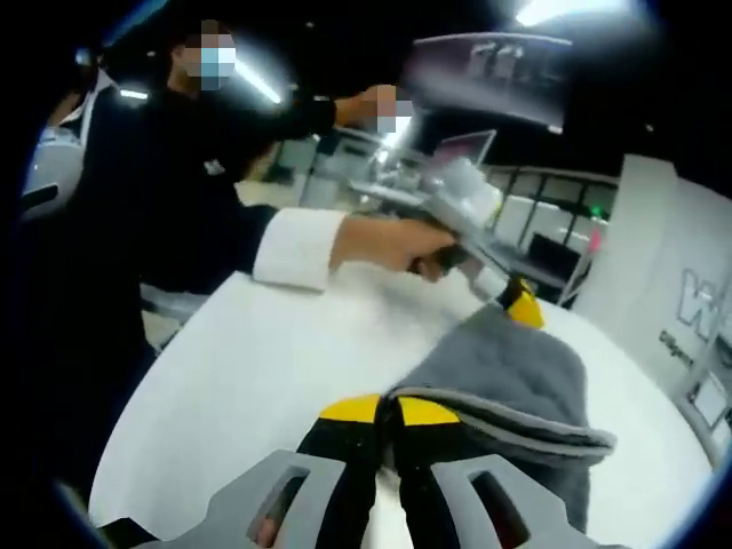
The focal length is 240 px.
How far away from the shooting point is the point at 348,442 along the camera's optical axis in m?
0.071

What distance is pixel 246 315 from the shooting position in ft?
0.638

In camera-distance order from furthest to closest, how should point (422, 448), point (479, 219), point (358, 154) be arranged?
point (358, 154) > point (479, 219) > point (422, 448)

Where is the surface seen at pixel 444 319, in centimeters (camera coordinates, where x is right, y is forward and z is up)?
(8.7, 32.1, -4.7)

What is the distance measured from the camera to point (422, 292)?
0.384m

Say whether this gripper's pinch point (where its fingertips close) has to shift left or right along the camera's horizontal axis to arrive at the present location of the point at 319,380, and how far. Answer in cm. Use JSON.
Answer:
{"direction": "left", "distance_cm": 5.5}

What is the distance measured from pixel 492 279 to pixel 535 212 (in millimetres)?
4442

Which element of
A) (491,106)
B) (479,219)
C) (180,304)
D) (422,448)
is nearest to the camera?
(422,448)

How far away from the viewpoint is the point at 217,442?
8.8 cm

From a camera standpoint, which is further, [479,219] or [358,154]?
[358,154]

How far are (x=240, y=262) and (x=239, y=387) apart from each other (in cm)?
18.3

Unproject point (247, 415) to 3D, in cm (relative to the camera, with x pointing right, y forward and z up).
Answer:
(-7.9, 11.3, -7.8)

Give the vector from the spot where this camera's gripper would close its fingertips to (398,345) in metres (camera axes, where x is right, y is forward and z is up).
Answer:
(0.007, 0.106, -0.005)

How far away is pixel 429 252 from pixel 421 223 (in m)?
0.034

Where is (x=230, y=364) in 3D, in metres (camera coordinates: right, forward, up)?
(-0.105, 0.141, -0.056)

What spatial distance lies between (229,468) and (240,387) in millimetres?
59

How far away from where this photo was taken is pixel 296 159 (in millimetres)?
3799

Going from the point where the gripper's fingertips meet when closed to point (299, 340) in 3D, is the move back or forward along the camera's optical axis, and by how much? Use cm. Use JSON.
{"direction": "forward", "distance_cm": 6.5}

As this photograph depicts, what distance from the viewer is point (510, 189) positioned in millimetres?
4211

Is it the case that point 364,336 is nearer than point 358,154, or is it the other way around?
point 364,336

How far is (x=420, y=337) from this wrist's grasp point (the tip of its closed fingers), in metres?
0.136

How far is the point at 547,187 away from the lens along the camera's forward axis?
329.7cm

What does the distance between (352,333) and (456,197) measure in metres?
0.176

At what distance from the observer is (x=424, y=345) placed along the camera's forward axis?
248 mm

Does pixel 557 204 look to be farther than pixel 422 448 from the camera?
Yes

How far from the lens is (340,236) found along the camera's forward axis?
0.921ft

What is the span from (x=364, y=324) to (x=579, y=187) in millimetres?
4206
